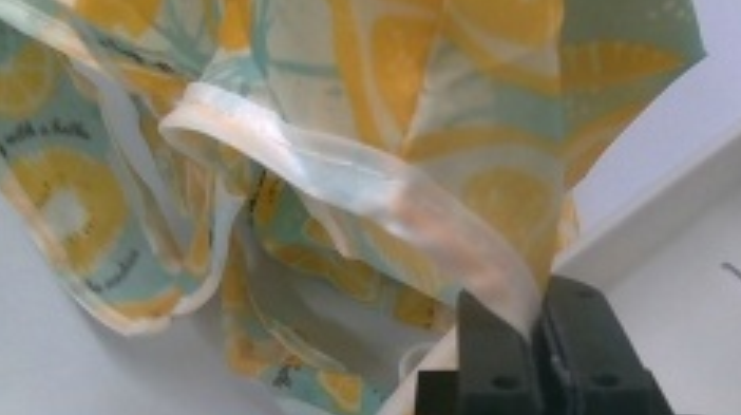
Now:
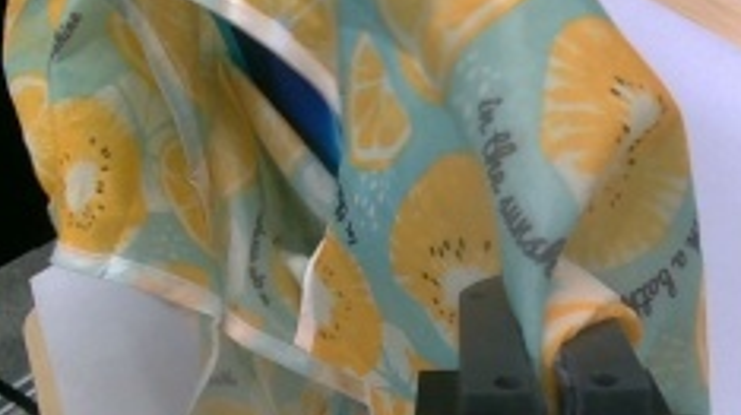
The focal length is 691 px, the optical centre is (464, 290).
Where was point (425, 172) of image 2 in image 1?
out of view
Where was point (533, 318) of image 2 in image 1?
moved
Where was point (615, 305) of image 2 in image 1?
moved
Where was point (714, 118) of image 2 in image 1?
out of view
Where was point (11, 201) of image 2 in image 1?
out of view
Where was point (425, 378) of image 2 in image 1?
on the gripper
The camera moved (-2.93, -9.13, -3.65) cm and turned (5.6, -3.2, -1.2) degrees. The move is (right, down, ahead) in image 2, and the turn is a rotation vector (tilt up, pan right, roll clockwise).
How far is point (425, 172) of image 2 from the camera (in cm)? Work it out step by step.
In image 1: out of view, so can't triangulate
Estimated depth ≈ 12.6 cm
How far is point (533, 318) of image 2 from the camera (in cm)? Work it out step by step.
In image 1: it moved, so can't triangulate
Estimated depth ≈ 9.2 cm
